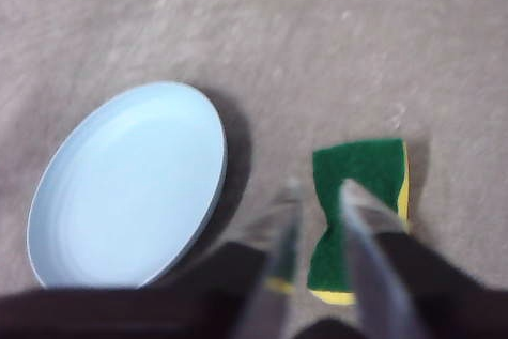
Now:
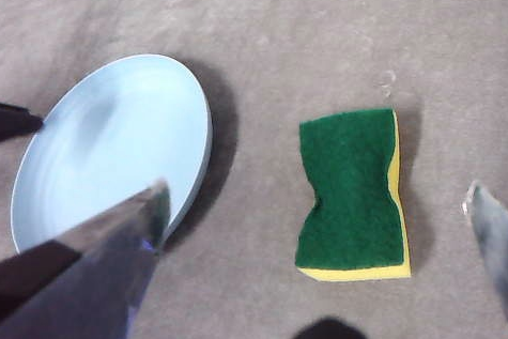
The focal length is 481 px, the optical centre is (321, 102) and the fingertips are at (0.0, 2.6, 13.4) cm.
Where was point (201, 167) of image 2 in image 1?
[216, 191]
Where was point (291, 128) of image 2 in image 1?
[303, 156]
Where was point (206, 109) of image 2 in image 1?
[223, 136]
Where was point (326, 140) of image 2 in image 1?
[339, 168]
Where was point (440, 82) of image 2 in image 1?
[447, 116]
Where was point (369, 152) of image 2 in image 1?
[380, 180]
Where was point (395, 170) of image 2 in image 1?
[404, 198]
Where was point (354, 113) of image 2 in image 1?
[365, 143]
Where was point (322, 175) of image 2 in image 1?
[334, 201]
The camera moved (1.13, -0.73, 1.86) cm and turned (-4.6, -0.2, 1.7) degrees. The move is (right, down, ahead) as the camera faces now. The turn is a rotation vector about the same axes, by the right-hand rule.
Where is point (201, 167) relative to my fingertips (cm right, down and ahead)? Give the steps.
In image 1: (216, 191)
Lens distortion: small
Corrected for the turn = (216, 191) rotated by (4.6, 0.2, -1.7) degrees = (221, 155)
Shift in x = 221 - 201 = 20 px
Pixels from centre = 221 - 321 = -100 px
Depth = (focal length * move right - pixels from centre * move ahead) / shift = (481 * 1.13 - (-100) * 1.86) / 20 = (543.53 - (-186)) / 20 = 729.53 / 20 = 36.5 cm
Right of the camera = (x - centre x) * depth / focal length = (201 - 321) * 36.5 / 481 = -9.1 cm
Down from the camera = (y - centre y) * depth / focal length = (167 - 102) * 36.5 / 481 = 4.9 cm
Offset = (right, down, depth) - fingertips = (-9.1, 4.9, 36.5) - (0.0, 2.6, 13.4) = (-9.1, 2.3, 23.1) cm
Between the fingers? no
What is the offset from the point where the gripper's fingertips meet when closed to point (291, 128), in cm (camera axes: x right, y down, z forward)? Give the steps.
In image 1: (303, 156)
Lens distortion: small
Corrected for the turn = (303, 156) rotated by (4.6, 0.2, -1.7) degrees = (306, 118)
Shift in x = 306 - 291 = 15 px
Pixels from centre = 306 - 321 = -15 px
Depth = (focal length * move right - pixels from centre * move ahead) / shift = (481 * 1.13 - (-15) * 1.86) / 15 = (543.53 - (-27.9)) / 15 = 571.43 / 15 = 38.1 cm
Right of the camera = (x - centre x) * depth / focal length = (291 - 321) * 38.1 / 481 = -2.4 cm
Down from the camera = (y - centre y) * depth / focal length = (128 - 102) * 38.1 / 481 = 2.1 cm
Offset = (right, down, depth) - fingertips = (-2.4, 2.1, 38.1) - (0.0, 2.6, 13.4) = (-2.4, -0.5, 24.7) cm
Between the fingers? no
